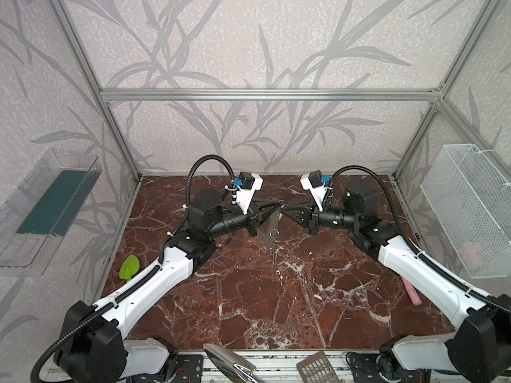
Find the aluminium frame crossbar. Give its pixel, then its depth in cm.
(104, 95), 96.0 cm
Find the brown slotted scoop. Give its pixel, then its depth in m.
(319, 374), 0.727 m
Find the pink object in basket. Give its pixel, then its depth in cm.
(470, 258), 74.6 cm
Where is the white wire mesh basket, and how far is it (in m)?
(483, 233), 0.796 m
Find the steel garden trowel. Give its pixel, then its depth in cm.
(237, 367), 74.3 cm
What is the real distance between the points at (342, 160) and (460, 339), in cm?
89.5
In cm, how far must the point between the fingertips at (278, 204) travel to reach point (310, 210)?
8.2
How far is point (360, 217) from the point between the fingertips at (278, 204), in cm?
19.8
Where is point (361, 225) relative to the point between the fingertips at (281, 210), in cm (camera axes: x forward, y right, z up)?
-10.5, 16.9, -2.9
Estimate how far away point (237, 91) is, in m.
0.957
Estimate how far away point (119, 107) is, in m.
1.016
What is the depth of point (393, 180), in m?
1.261
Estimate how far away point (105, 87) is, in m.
0.954
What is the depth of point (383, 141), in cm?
115.9
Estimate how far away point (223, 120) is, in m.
1.069
